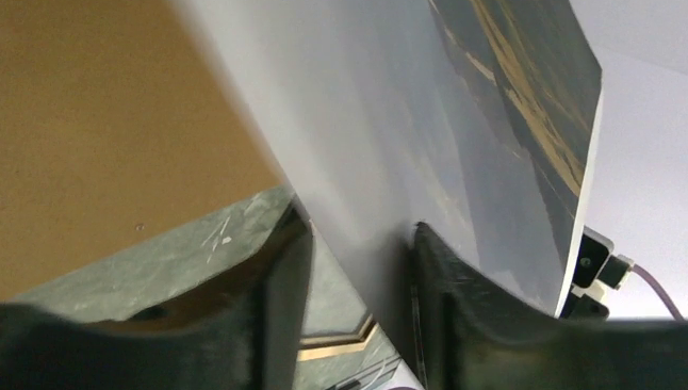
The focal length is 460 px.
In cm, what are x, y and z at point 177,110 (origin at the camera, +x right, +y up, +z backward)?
(-9.6, 4.9, -27.2)

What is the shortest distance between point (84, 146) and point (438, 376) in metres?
0.225

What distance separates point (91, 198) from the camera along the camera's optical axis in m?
0.260

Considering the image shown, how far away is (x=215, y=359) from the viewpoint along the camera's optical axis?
64mm

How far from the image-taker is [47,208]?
9.64 inches

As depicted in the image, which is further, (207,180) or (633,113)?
(633,113)

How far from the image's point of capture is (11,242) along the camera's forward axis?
240 mm

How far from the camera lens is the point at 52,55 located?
0.691ft

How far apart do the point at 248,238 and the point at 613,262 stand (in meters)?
0.296

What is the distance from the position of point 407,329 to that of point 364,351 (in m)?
0.655

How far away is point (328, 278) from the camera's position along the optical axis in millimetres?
533

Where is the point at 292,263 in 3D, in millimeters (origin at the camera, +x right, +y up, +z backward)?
(-12, -17, -114)

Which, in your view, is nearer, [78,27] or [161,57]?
[78,27]

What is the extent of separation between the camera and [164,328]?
0.067m

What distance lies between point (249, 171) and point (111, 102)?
0.117m

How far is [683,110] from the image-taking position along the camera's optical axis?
74.4 centimetres

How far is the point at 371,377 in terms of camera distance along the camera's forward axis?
2.809 feet

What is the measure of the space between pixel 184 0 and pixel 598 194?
0.792 metres

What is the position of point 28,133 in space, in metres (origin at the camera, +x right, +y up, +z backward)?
(-0.144, 0.028, -0.220)

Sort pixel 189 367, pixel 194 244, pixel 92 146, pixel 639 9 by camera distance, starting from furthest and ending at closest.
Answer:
pixel 639 9 → pixel 194 244 → pixel 92 146 → pixel 189 367

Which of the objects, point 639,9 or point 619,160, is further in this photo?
point 619,160

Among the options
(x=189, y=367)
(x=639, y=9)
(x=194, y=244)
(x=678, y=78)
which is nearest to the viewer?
(x=189, y=367)

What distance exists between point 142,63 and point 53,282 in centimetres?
13.5
